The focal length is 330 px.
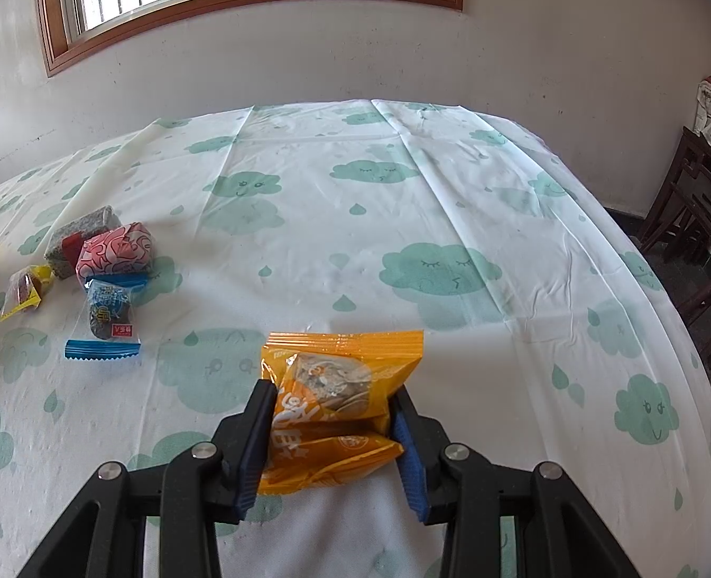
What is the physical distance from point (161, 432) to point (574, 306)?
0.755 ft

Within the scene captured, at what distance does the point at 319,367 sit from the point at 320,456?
29 mm

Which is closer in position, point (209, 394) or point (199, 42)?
point (209, 394)

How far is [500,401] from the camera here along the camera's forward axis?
12.8 centimetres

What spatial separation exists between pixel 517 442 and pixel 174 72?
4.105ft

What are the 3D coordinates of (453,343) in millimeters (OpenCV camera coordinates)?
(47, 26, 148)

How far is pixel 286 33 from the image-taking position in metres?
0.778

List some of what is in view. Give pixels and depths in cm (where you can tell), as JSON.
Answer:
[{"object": "blue packet", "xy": [109, 317], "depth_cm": 13.4}, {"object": "grey bar", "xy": [80, 237], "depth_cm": 16.0}, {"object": "pink packet", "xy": [117, 250], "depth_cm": 15.2}, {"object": "yellow packet", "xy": [25, 290]}, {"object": "orange snack packet", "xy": [339, 393], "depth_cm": 9.5}]

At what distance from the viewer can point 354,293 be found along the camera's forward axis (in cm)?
16.7

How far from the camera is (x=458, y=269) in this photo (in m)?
0.183

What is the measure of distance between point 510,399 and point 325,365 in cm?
8.7

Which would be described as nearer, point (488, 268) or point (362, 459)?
point (362, 459)

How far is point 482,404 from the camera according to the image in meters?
0.127

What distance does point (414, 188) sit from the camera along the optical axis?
0.244 metres

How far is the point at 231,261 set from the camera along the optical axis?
0.180m

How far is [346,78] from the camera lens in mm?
911

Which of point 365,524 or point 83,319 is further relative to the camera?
point 83,319

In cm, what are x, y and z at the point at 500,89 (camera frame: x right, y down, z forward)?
(54.2, -72.6, 93.5)
